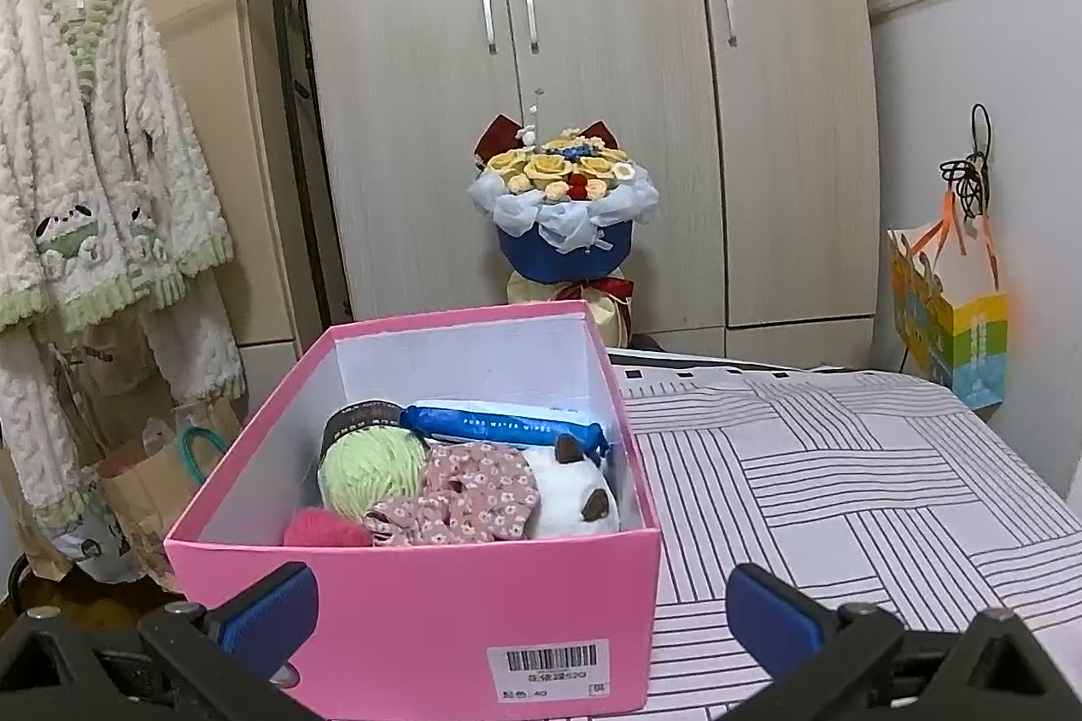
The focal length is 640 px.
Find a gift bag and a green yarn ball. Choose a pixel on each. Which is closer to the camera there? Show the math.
Gift bag: pixel (946, 272), depth ≈ 73.0 cm
Green yarn ball: pixel (372, 465), depth ≈ 37.2 cm
Compare the depths: 37.2 < 73.0
Closer to the camera: green yarn ball
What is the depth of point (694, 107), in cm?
101.4
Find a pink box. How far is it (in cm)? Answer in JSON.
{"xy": [411, 638], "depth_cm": 25.0}
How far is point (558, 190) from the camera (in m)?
0.828
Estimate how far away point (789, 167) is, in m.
1.056
